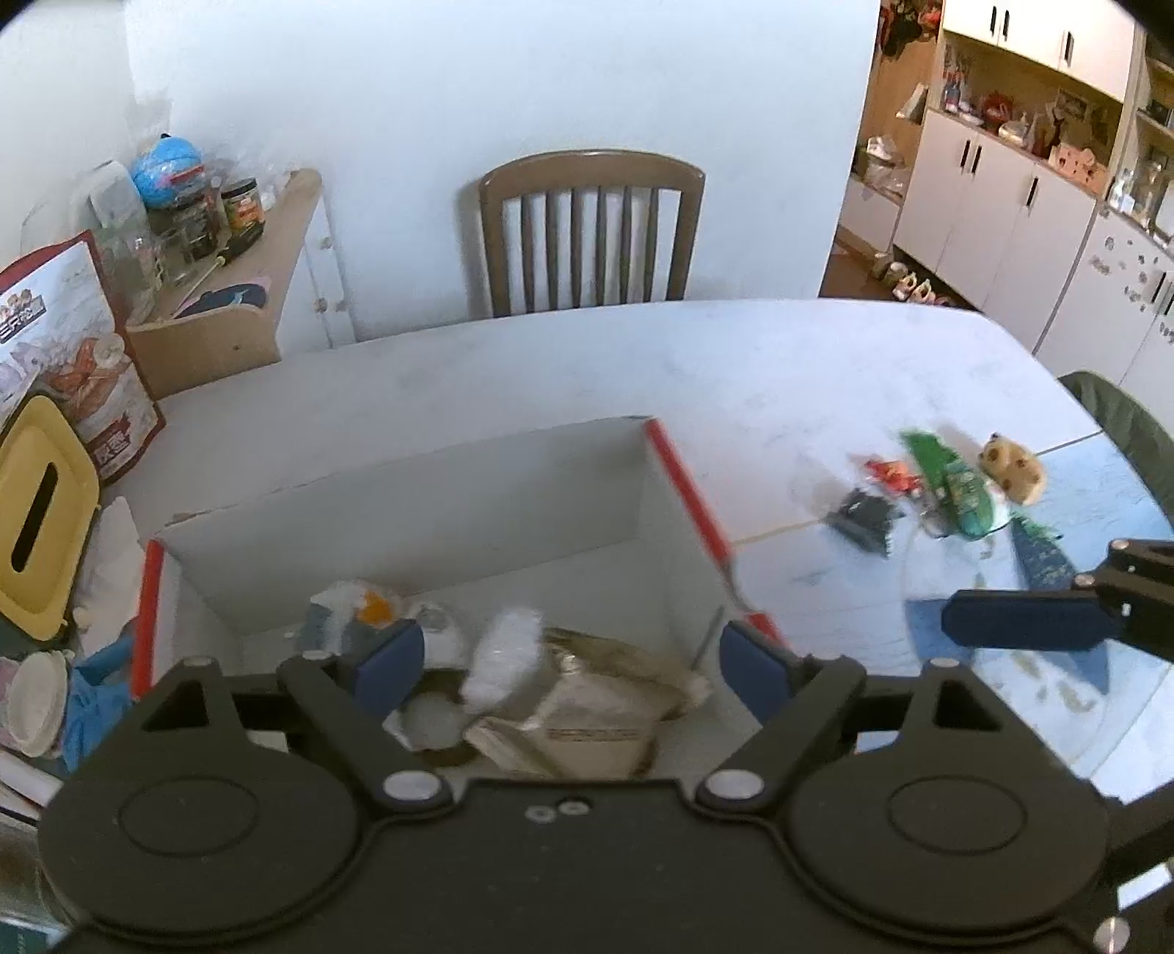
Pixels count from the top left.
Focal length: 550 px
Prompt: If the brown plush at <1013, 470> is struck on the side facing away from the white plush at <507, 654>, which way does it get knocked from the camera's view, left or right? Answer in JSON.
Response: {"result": "left"}

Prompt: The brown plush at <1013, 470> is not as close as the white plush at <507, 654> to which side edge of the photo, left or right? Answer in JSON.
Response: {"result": "left"}

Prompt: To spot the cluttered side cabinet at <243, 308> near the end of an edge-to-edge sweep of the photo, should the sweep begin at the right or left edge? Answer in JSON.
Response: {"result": "right"}

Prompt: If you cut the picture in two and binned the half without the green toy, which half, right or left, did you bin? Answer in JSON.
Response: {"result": "left"}

